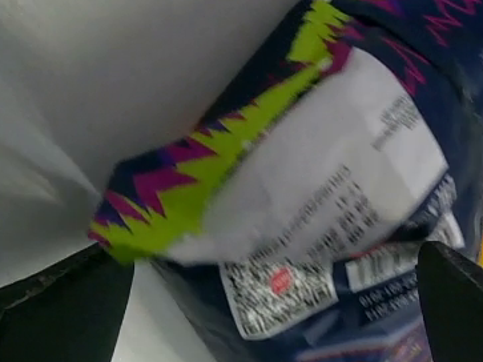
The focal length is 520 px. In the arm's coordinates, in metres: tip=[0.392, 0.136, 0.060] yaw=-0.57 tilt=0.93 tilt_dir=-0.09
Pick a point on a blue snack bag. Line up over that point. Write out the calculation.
Blue snack bag: at (341, 201)
Going straight down, the gripper lands at: (272, 251)
Gap right in the picture ≈ 0.003 m
Gap up in the picture ≈ 0.022 m
Picture right, in the arm's axes = (cos(yaw), sin(yaw)) = (cos(-0.57), sin(-0.57)) = (0.842, -0.540)
Picture up, in the arm's axes = (-sin(yaw), cos(yaw)) = (0.540, 0.842)
Move = gap right × picture right + gap up × picture up = 0.003 × (0.842, -0.540) + 0.022 × (0.540, 0.842) = (0.014, 0.017) m
Target = tip + move = (0.392, 0.136) + (0.014, 0.017) = (0.406, 0.153) m
Length of the move = √(0.014² + 0.017²) = 0.022 m
Already lined up (within 0.02 m)? 0.022 ≥ 0.02, so no
